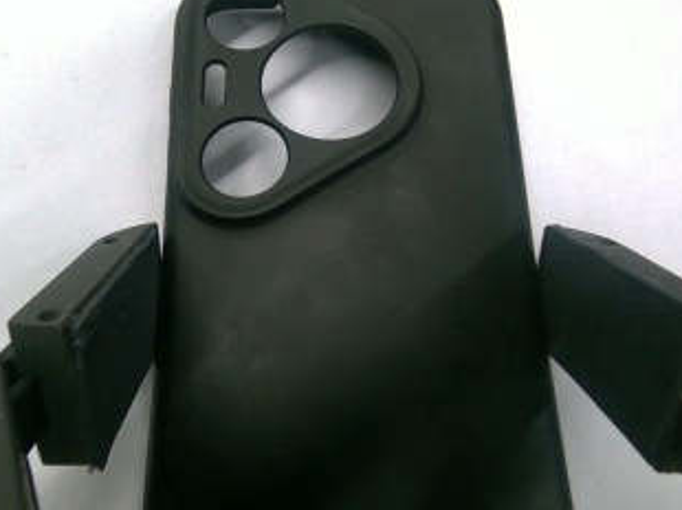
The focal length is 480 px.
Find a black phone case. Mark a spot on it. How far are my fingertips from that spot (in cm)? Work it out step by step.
Where the fingertips would meet: pixel (341, 254), depth ~ 11.2 cm
Black phone case: pixel (355, 379), depth ~ 8.1 cm
Ahead = object depth - fingertip depth = 8.1 - 11.2 = -3.1 cm
Right of the fingertips ~ 0.0 cm
Down from the fingertips ~ 2.1 cm
Total distance = sqrt(ahead**2 + right**2 + down**2) = sqrt((-3.1)**2 + 0.0**2 + 2.1**2) = 3.7 cm
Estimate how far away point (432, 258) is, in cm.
9.6
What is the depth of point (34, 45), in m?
0.121
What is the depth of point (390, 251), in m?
0.096
